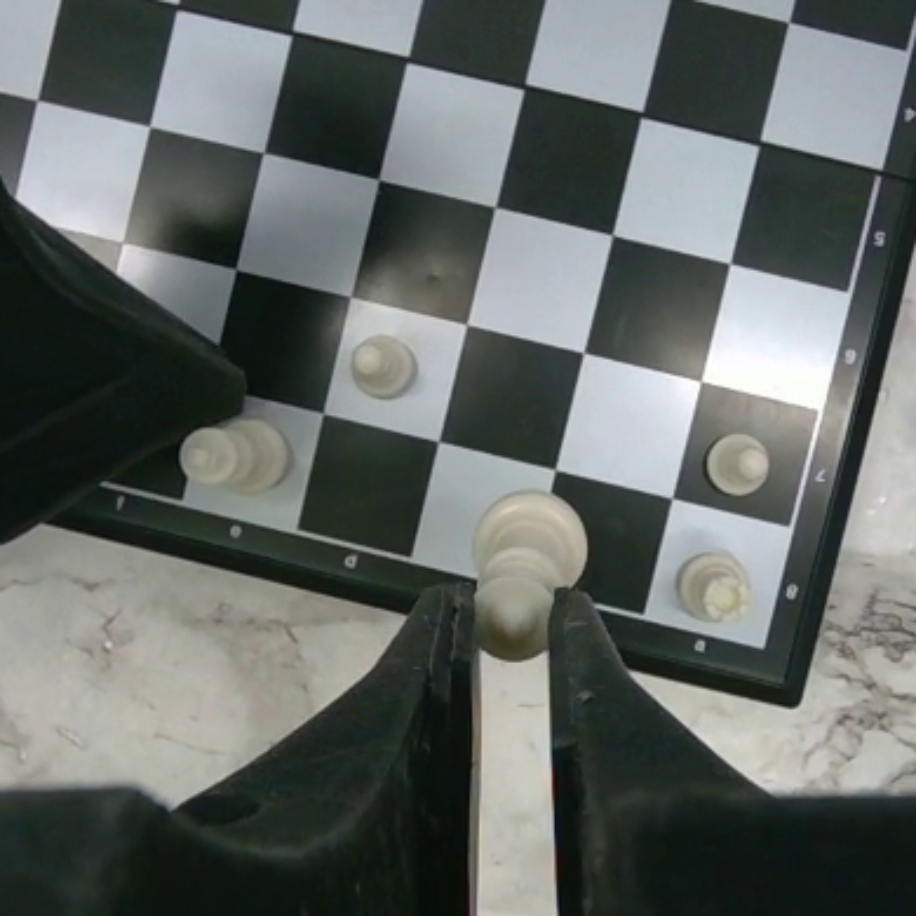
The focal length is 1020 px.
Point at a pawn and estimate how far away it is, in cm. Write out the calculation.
Position in the image: (233, 454)
Edge pixels: (179, 455), (287, 455)
Size in the image = 287 - 179 = 108 px
True size ≈ 2.8 cm
Depth = focal length · true size / size in the image = 1020 · 2.8 / 108 = 26.4 cm
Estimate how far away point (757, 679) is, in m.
0.270
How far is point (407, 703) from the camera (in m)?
0.100
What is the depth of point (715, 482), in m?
0.265
